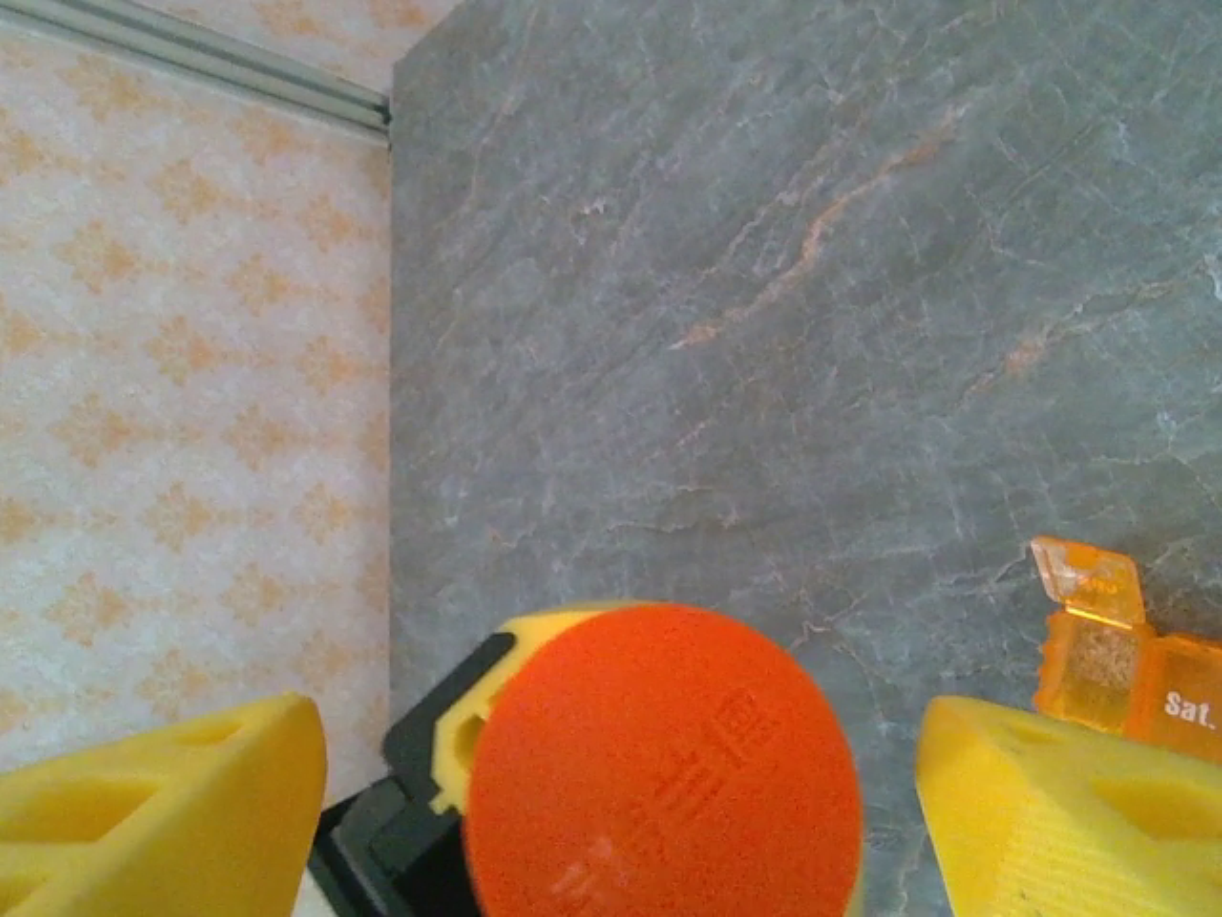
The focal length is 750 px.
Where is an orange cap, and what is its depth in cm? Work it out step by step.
Location: (659, 774)
Opposite edges: (472, 761), (852, 761)
Apparent size = 852 − 472 = 380 px
Actual size ≈ 4.9 cm
Depth = focal length × actual size ÷ apparent size = 750 × 4.9 ÷ 380 = 9.7 cm
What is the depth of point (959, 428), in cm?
30.0
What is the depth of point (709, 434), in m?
0.40
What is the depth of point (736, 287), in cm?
38.7
